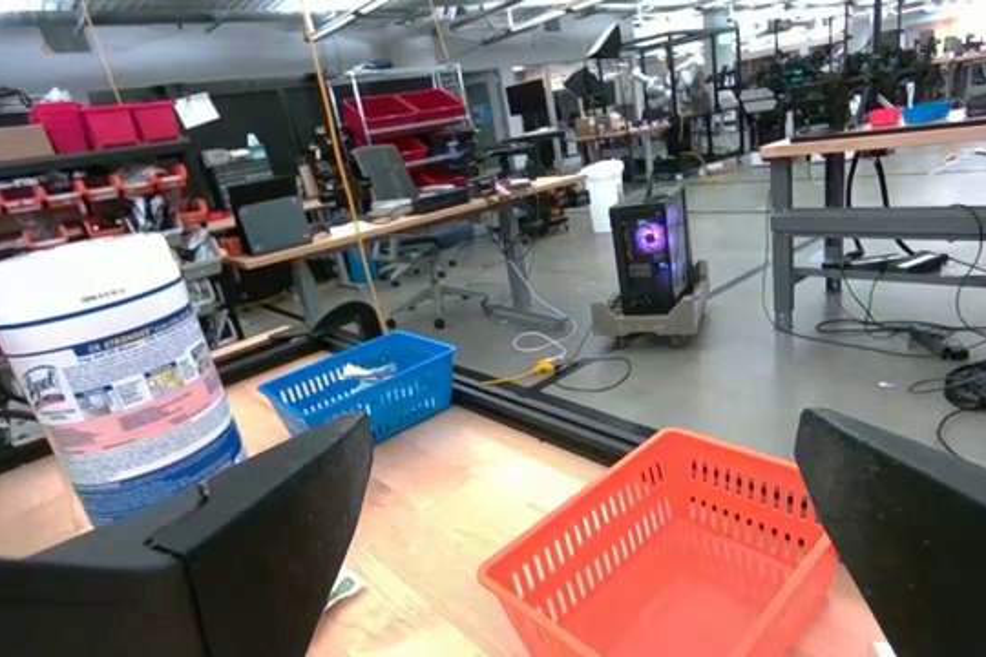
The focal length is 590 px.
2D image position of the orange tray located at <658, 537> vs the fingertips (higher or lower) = Lower
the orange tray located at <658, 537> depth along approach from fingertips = 0.182m
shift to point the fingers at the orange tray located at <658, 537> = Right by 0.065m, then down by 0.176m
